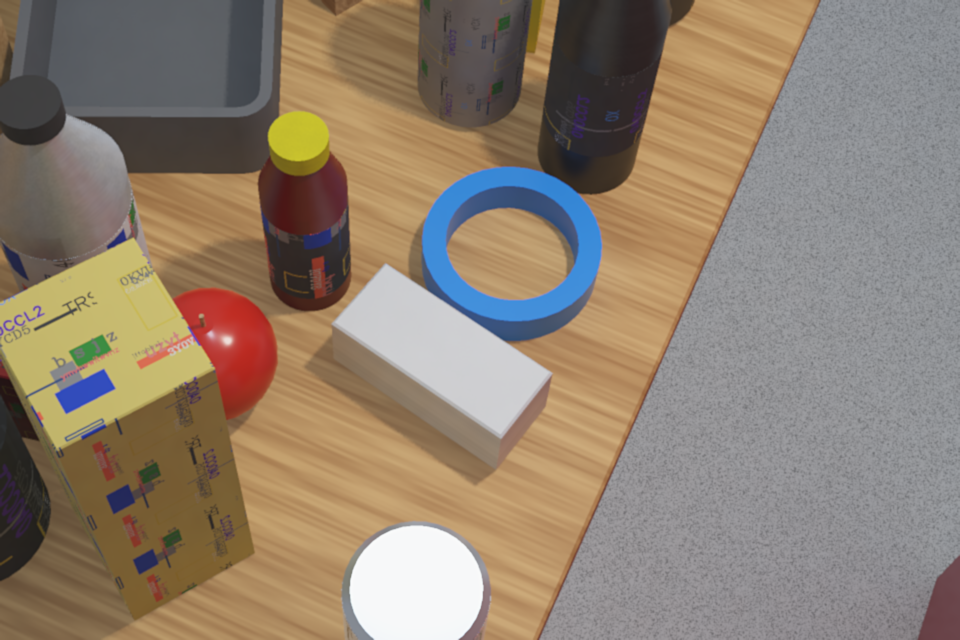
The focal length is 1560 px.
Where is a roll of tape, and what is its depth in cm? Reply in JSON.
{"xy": [525, 197], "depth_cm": 91.4}
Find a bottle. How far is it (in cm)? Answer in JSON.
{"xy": [305, 214], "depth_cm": 79.9}
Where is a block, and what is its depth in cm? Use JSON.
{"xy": [440, 365], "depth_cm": 82.5}
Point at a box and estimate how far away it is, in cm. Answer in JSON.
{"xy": [129, 423], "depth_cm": 62.2}
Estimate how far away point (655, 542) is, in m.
1.71
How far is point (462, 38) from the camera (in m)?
0.87
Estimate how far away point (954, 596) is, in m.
1.57
